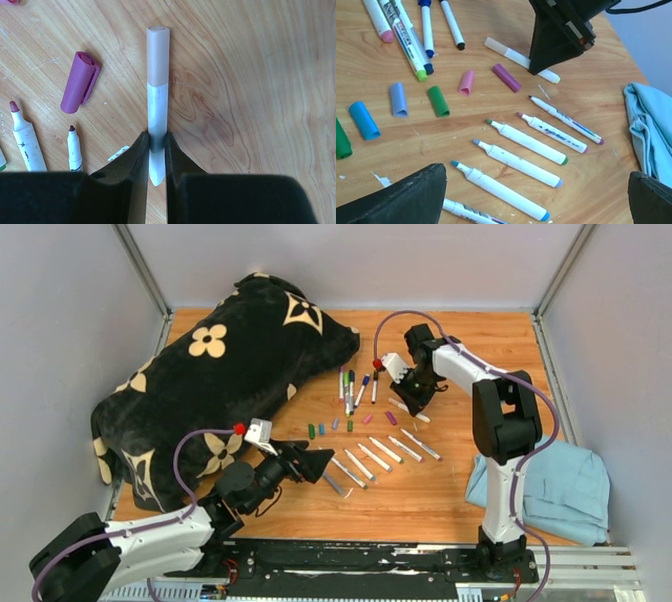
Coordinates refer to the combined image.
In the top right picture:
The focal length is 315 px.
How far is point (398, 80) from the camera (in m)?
0.29
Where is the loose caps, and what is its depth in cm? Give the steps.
Position in the image: (365, 120)
Edge pixels: (354, 103), (374, 139)
Size in pixels = √((374 − 354)² + (139 − 103)²) = 41 px
Real size ≈ 3.3 cm
Distance = focal length × real size ÷ size in pixels = 315 × 3.3 ÷ 41 = 25.4 cm
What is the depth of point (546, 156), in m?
0.37
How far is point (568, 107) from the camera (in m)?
0.46
